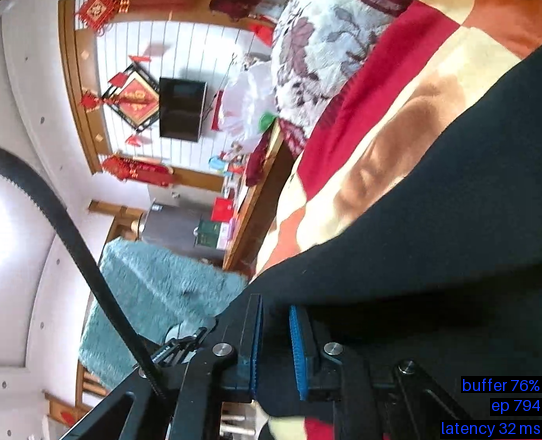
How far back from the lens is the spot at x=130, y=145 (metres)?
Roughly 2.37 meters
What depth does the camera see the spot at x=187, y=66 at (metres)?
Roughly 1.69 meters
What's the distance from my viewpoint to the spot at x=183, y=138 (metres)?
Roughly 2.26 meters
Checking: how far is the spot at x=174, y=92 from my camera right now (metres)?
Roughly 1.81 meters
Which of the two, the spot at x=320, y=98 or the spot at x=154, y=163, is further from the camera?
The spot at x=154, y=163
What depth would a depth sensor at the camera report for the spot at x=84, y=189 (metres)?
Roughly 2.95 meters
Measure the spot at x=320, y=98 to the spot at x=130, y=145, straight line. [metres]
Roughly 2.69 meters
